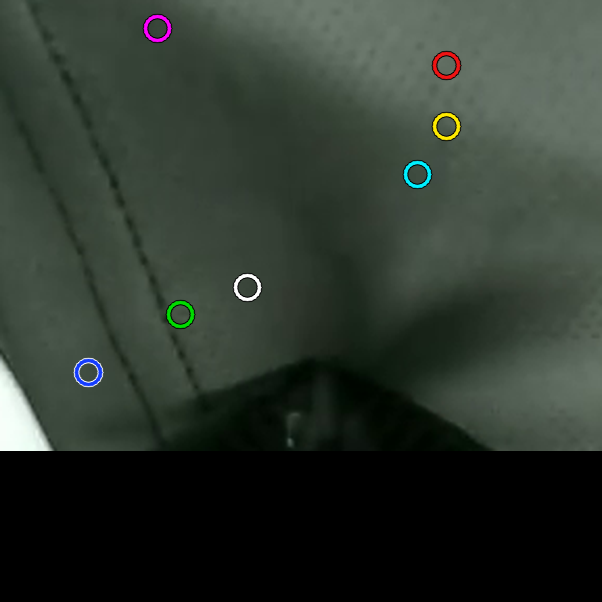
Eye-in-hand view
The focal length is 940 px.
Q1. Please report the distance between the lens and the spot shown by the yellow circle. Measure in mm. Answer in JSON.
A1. {"estimate_mm": 103}

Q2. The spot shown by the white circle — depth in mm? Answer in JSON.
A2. {"estimate_mm": 115}

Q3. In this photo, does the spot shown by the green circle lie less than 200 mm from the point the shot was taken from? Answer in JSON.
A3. {"estimate": true}

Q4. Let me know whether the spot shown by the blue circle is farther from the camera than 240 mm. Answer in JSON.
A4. {"estimate": false}

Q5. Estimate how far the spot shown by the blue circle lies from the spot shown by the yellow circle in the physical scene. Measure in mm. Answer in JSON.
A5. {"estimate_mm": 54}

